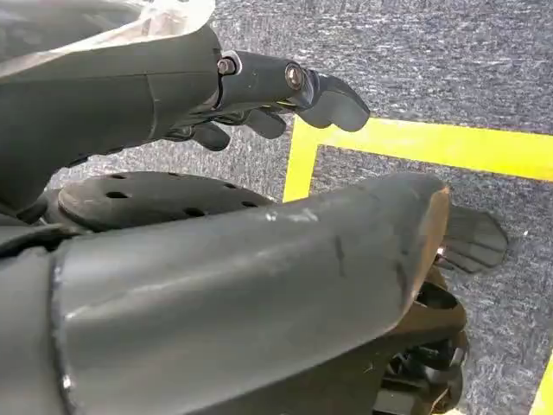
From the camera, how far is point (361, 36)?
2.214 ft

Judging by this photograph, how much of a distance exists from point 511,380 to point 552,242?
0.718 ft

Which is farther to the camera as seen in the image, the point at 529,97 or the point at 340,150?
the point at 340,150

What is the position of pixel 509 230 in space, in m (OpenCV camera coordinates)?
(0.340, 0.034, 0.555)

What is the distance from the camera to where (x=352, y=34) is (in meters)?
0.685

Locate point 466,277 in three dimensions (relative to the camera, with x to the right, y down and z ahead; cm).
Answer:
(29.6, 10.9, 59.2)

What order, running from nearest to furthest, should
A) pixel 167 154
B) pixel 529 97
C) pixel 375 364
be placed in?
pixel 375 364, pixel 529 97, pixel 167 154

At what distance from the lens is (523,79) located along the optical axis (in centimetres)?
53.4

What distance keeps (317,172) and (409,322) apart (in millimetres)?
562

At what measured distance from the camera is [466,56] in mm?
576

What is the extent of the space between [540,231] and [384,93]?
0.320 metres

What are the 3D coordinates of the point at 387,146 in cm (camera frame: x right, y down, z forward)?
(19.2, -10.6, 65.8)

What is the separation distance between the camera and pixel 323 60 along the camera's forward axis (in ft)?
2.375

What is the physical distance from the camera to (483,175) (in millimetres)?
572

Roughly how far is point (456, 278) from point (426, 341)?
44.7 cm

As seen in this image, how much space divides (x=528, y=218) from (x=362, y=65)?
1.197 feet

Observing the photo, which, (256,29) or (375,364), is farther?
(256,29)

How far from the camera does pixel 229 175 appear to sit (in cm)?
89.4

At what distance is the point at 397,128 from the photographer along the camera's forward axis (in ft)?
2.117

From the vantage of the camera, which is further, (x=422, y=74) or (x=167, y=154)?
(x=167, y=154)

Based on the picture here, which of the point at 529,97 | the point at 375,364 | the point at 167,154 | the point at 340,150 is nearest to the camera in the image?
the point at 375,364

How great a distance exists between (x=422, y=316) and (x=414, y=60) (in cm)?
53.2

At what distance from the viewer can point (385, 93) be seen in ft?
2.146
